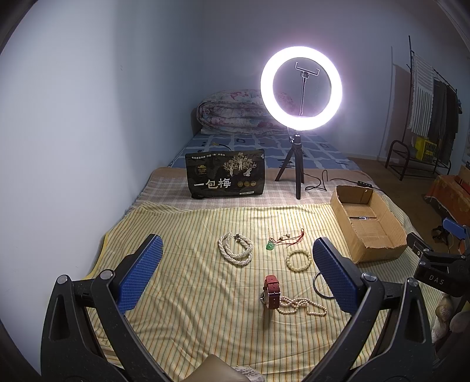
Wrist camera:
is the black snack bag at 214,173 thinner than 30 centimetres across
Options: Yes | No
Yes
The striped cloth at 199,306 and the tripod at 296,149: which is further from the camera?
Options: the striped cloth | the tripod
the tripod
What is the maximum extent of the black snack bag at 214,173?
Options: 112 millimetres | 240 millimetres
240 millimetres
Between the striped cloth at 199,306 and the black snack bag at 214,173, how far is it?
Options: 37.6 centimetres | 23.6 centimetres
37.6 centimetres
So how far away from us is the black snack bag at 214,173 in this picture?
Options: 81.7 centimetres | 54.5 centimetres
54.5 centimetres
